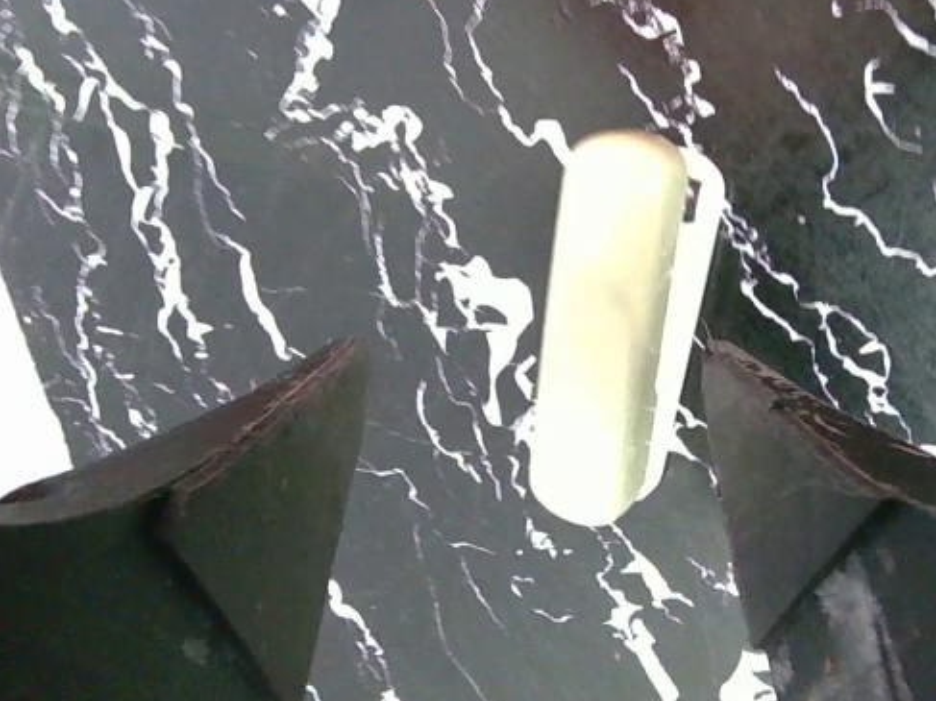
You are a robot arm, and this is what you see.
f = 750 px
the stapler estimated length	10.4 cm
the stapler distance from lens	18.6 cm
